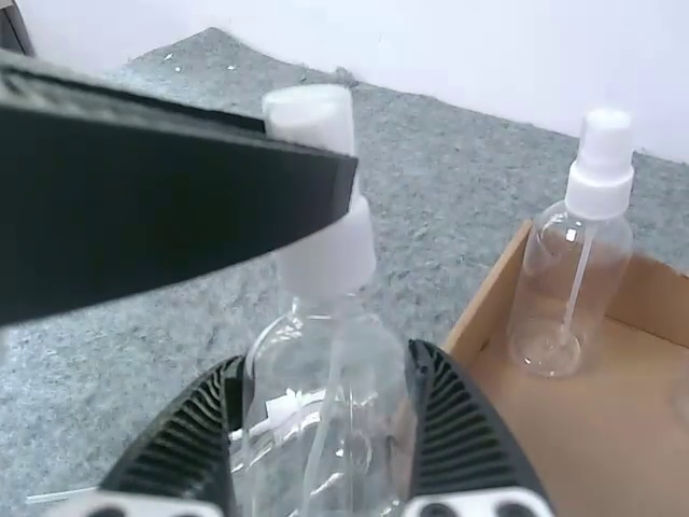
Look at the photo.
camera to the bottle located at (312, 323) distance pls
(in cm) Approximately 11.7 centimetres.
ok so pixel (379, 37) and pixel (524, 297), which one is further away from the camera in this shot pixel (379, 37)
what's the real distance the bottle located at (312, 323) to pixel (512, 210)
(in cm) Looks like 39.4 centimetres.
please estimate depth for pixel (562, 63)
(in cm) Looks like 50.5 centimetres.
